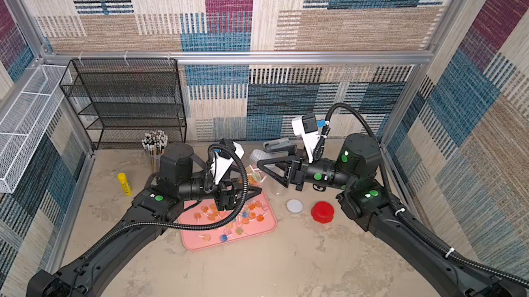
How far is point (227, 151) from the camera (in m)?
0.527
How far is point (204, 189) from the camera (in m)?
0.647
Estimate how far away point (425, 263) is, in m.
0.482
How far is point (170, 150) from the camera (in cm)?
60.3
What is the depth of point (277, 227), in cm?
99.0
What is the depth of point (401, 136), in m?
1.159
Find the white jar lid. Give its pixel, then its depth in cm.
(294, 205), 103.7 cm
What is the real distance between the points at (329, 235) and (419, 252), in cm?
49.5
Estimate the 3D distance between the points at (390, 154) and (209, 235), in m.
0.815
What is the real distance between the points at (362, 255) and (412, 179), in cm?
38.0
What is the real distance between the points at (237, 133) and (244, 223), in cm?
41.3
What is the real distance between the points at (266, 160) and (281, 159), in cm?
3.4
